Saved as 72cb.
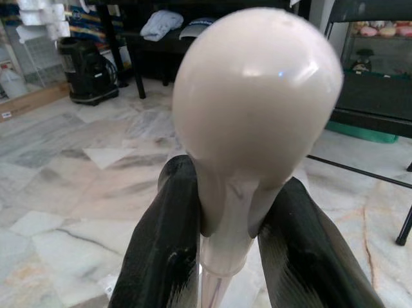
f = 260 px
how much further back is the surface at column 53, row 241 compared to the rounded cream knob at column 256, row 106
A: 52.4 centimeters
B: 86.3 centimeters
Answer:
B
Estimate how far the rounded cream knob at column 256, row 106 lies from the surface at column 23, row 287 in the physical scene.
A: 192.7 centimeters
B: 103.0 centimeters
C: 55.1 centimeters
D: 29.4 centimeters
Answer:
B
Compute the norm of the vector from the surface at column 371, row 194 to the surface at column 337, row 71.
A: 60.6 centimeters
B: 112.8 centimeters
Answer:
B
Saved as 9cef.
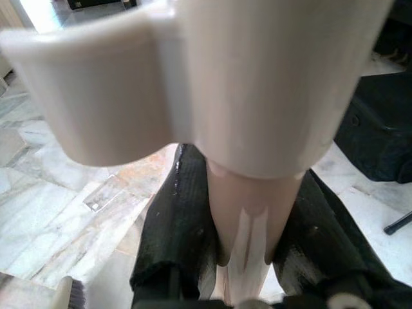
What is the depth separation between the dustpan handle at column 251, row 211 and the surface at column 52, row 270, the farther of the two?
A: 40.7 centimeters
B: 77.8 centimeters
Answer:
B
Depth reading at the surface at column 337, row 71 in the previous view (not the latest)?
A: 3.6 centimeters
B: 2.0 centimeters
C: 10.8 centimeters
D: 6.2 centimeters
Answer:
D
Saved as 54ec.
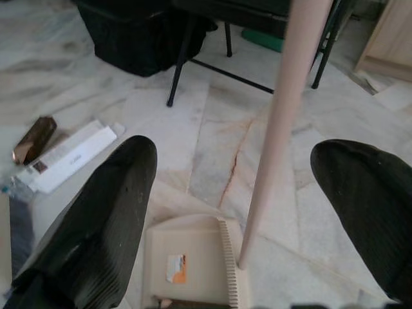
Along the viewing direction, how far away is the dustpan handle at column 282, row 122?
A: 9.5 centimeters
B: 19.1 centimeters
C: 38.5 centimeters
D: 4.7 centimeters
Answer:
B
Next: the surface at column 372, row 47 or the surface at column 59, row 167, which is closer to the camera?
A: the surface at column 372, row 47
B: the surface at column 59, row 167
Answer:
B
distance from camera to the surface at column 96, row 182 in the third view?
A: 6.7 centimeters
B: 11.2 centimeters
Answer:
A
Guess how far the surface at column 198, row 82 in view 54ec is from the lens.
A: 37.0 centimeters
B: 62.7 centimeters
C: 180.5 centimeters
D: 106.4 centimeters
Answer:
D
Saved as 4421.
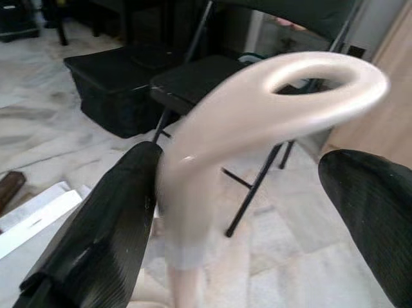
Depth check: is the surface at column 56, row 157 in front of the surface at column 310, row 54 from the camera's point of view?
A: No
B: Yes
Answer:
A
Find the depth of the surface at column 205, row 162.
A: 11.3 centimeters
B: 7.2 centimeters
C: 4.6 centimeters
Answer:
B
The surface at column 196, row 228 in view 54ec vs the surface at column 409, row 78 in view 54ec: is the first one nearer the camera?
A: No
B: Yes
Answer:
B
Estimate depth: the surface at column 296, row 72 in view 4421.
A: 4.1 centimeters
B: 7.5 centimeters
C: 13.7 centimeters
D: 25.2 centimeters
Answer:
B
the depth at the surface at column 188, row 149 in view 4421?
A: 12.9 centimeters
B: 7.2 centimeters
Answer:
B
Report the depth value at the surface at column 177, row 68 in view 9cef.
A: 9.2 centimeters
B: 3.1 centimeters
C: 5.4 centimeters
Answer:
C
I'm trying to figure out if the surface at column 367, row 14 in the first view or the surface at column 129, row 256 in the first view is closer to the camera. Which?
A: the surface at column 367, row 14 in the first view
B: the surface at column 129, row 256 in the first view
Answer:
B
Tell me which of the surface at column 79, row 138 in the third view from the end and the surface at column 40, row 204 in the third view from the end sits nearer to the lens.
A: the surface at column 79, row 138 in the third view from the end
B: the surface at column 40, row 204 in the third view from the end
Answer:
A
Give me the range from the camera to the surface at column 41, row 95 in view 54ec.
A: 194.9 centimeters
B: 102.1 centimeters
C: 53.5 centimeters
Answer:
B
